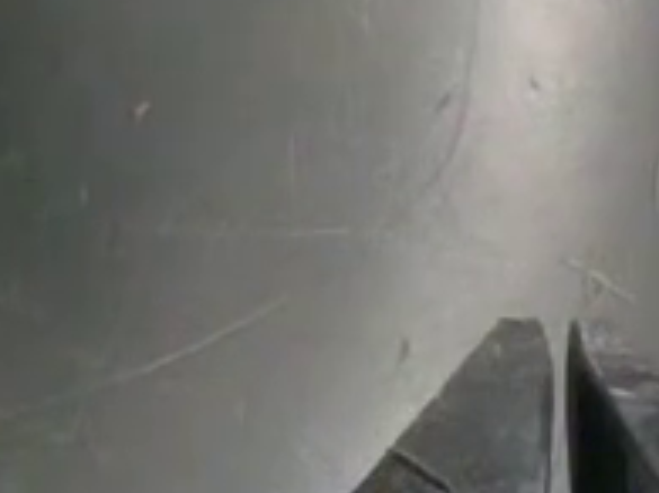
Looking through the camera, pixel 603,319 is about 22.6 cm away.
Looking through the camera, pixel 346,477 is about 22.0 cm away.
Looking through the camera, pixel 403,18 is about 27.4 cm away.
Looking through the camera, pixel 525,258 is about 23.6 cm away.
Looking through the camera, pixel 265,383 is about 23.2 cm away.
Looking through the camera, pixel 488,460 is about 7.4 cm away.
